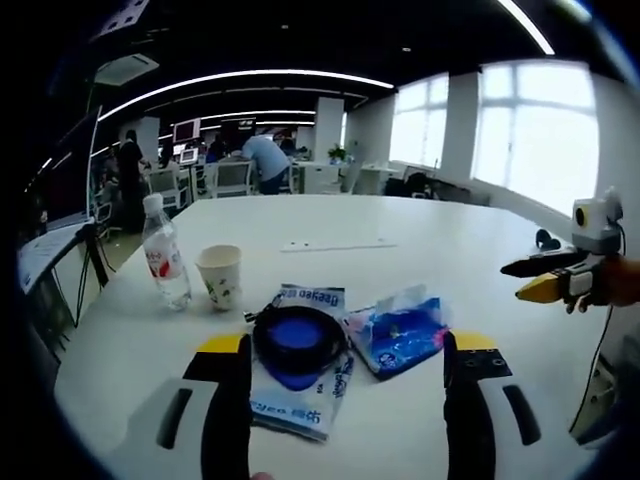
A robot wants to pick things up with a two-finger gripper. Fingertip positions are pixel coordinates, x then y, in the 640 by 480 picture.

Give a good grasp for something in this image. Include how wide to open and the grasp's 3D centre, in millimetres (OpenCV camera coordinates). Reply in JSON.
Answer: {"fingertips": [[194, 279], [248, 266]], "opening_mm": 90, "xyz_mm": [-178, 39, 276]}

